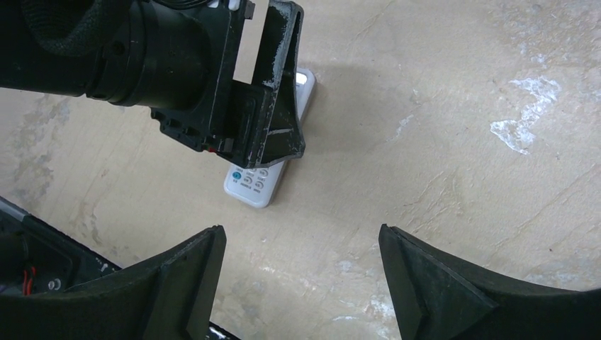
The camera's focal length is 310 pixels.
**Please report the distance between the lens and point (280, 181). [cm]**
29.4

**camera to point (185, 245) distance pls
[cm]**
11.3

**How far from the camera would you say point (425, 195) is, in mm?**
249

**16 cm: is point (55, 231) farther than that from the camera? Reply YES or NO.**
YES

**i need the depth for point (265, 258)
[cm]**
29.0

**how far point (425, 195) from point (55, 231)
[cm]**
45.3

